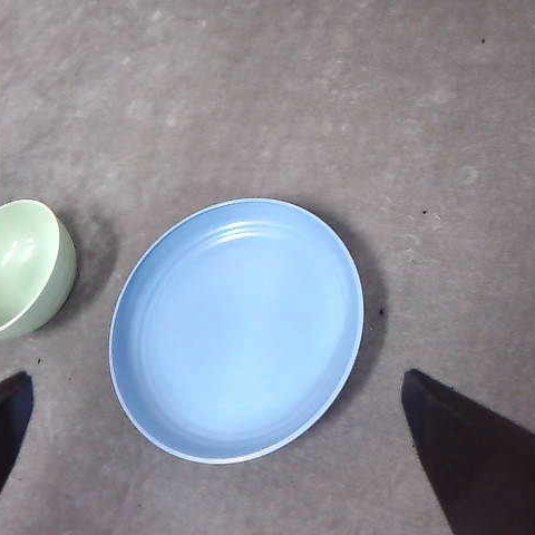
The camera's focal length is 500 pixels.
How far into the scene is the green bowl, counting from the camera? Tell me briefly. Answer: Approximately 524 mm.
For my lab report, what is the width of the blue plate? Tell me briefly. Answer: Close to 195 mm.
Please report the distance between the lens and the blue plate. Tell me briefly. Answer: It's roughly 379 mm from the lens.
